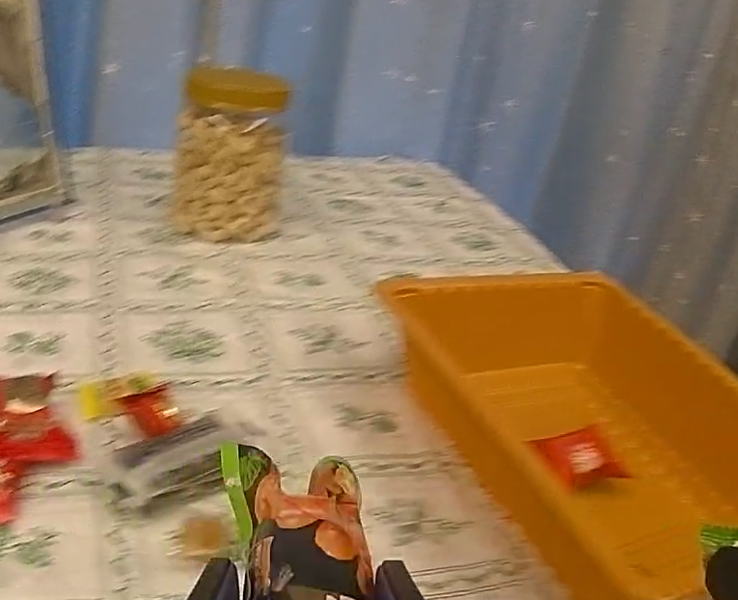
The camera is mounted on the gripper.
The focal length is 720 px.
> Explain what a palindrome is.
A palindrome is a word or phrase that reads the same forwards and backwards, such as "level".
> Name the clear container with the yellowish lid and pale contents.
A plastic jar
> Do you think the tray located at column 425, row 303 or the spot located at column 165, row 462 is closer to the camera?
The spot located at column 165, row 462
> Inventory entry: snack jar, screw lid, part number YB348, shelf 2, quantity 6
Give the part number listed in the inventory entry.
The part number listed is YB348.
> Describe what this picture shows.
A gripper is near several colorful packets on a patterned table, with an orange bin holding a red packet on the right and a lidded jar further back.
> What's the distance to the spot located at column 305, row 563 from the camera position, in cm?
~13.7 cm
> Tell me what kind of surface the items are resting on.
They are on a table covered with a white cloth that has a green leafy pattern.
